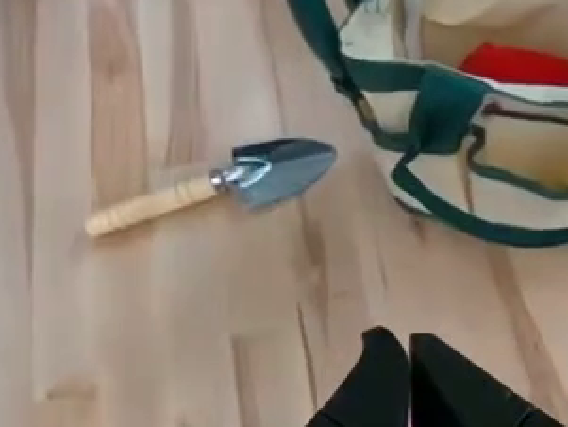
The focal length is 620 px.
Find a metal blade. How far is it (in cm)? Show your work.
Pixel: (300, 159)
Edges: (248, 178), (334, 159)
Apparent span = √((334 - 248)² + (178 - 159)²) = 88 px
Real span ≈ 5.8 cm
Distance = focal length · real span / apparent span = 620 · 5.8 / 88 = 40.9 cm
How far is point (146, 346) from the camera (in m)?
0.379
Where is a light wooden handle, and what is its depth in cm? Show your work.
Pixel: (193, 191)
Edges: (85, 228), (212, 185)
Apparent span = √((212 - 85)² + (228 - 185)²) = 134 px
Real span ≈ 9.0 cm
Distance = focal length · real span / apparent span = 620 · 9.0 / 134 = 41.6 cm
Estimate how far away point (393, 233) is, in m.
0.382
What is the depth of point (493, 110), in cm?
25.0
